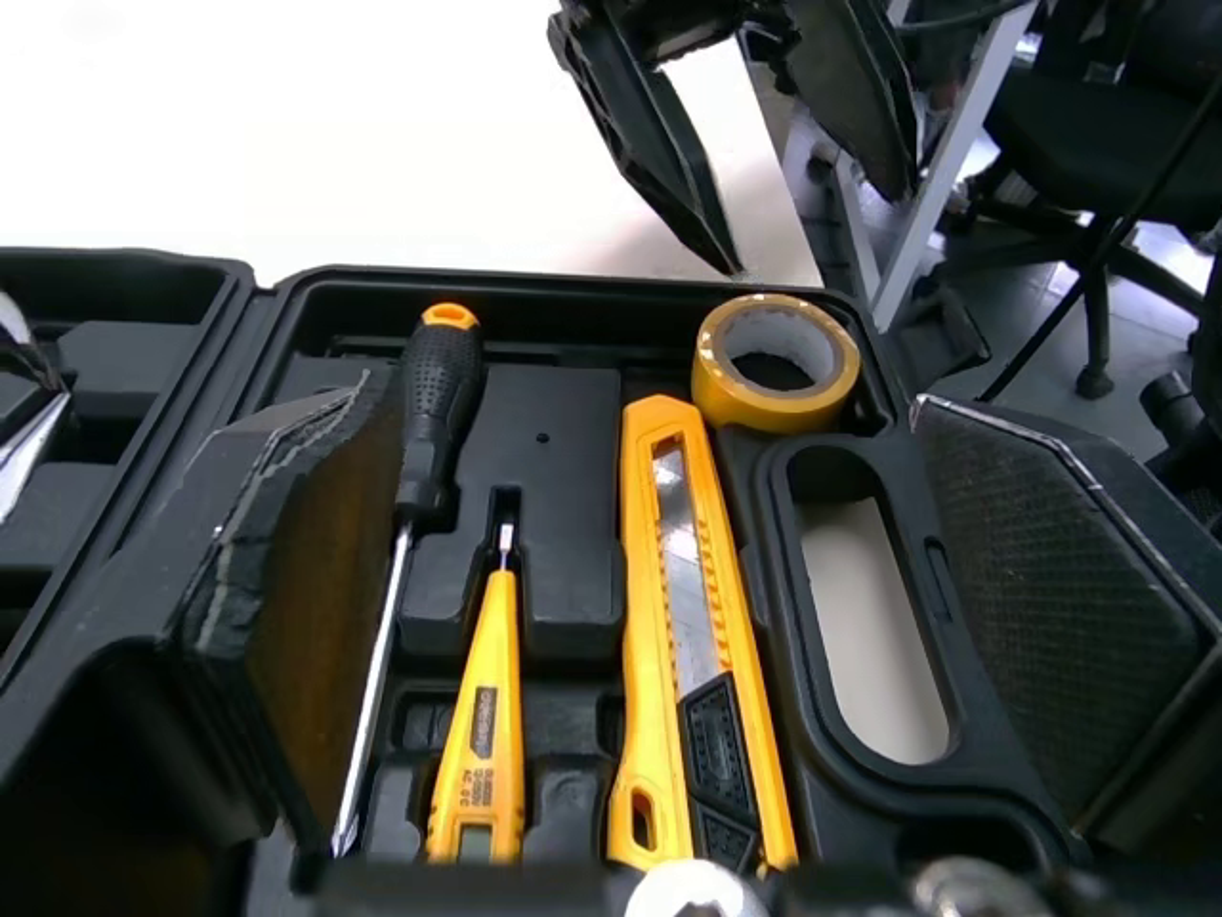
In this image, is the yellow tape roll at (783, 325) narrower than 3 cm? No
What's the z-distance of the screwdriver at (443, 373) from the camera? 216 mm, roughly.
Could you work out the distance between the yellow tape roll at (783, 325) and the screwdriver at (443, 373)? Roughly 103 mm in a straight line.
